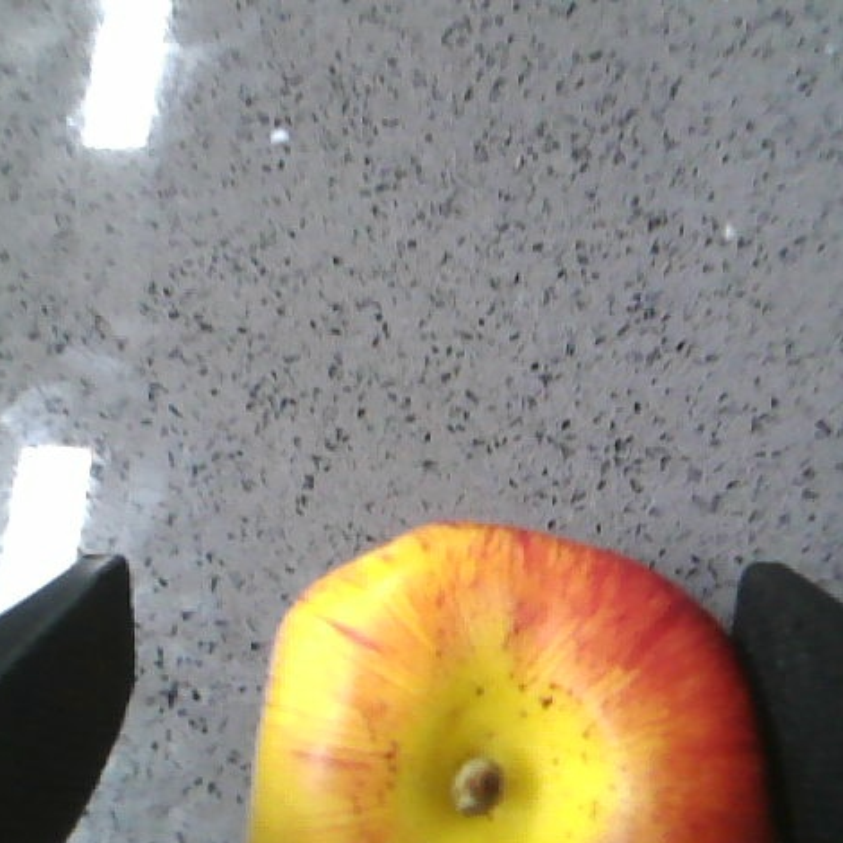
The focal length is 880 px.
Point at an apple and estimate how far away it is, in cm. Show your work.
Location: (490, 691)
Opposite edges: (266, 692), (747, 692)
Size in the image = 747 - 266 = 481 px
True size ≈ 5.9 cm
Depth = focal length × true size / size in the image = 880 × 5.9 / 481 = 10.8 cm
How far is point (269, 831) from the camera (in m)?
0.104
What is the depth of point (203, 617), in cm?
17.2
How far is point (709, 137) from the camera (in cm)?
20.8
